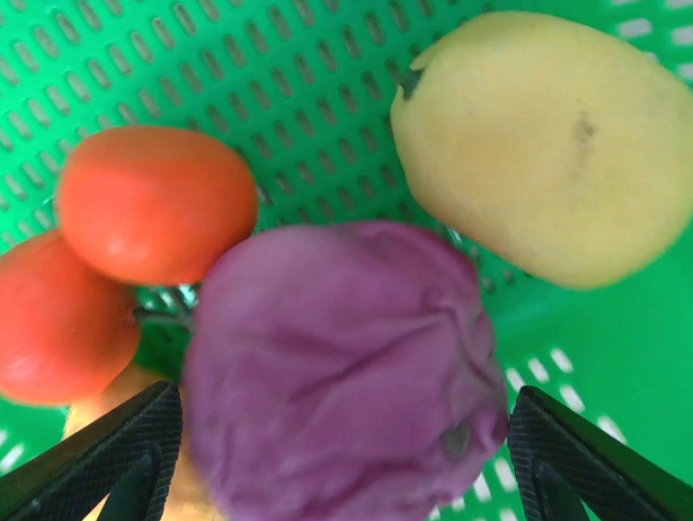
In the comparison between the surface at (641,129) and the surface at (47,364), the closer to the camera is the surface at (641,129).
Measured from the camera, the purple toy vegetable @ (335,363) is 83 mm away.
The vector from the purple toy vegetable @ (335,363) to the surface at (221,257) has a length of 37 mm.
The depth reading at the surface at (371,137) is 118 mm.
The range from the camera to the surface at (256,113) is 115 mm.
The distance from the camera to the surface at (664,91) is 75 mm.
